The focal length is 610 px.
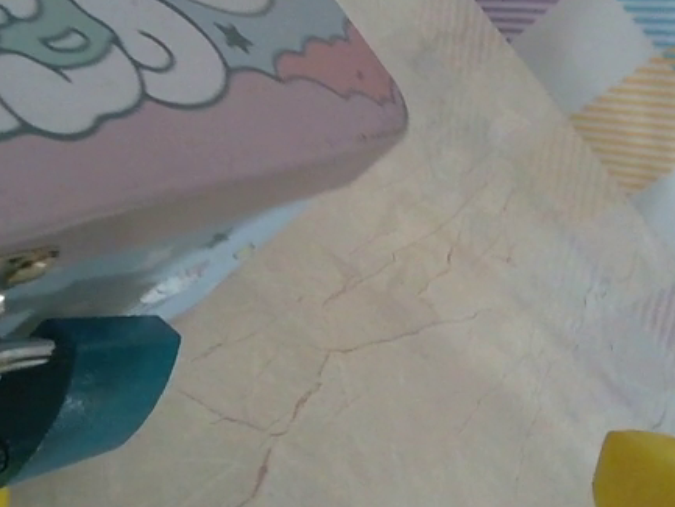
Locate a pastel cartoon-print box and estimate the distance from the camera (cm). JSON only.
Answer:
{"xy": [100, 46], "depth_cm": 7.0}

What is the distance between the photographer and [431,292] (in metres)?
0.234

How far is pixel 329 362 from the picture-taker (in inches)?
7.03

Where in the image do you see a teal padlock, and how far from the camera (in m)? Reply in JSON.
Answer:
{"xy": [84, 379], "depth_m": 0.081}

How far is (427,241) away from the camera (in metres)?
0.253

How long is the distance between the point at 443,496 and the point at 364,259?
8.0 cm

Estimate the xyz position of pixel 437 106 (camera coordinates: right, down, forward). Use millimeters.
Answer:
(54, -80, 334)

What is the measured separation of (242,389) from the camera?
0.153m

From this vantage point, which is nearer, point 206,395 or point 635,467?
point 635,467

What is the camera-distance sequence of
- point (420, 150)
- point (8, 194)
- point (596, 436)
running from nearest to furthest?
point (8, 194)
point (596, 436)
point (420, 150)

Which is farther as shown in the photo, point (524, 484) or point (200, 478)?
point (524, 484)

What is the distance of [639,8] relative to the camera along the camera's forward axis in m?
0.517

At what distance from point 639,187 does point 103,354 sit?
0.568m

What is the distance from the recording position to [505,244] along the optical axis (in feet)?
0.993

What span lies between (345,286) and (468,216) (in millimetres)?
110

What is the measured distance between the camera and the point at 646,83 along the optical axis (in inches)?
20.92

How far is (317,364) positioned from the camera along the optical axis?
0.175 m

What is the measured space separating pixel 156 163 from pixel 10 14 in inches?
0.88

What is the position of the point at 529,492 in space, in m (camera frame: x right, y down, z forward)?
(0.064, 0.080, 0.213)
